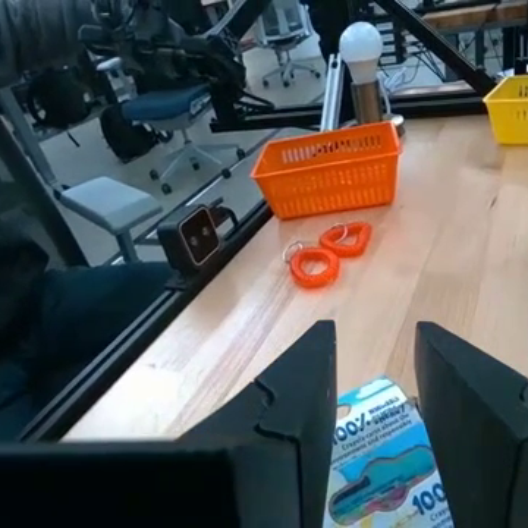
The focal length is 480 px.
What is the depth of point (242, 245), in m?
0.480
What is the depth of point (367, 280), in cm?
38.3
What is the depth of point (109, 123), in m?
3.621
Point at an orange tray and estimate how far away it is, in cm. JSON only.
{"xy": [327, 170], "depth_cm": 46.2}
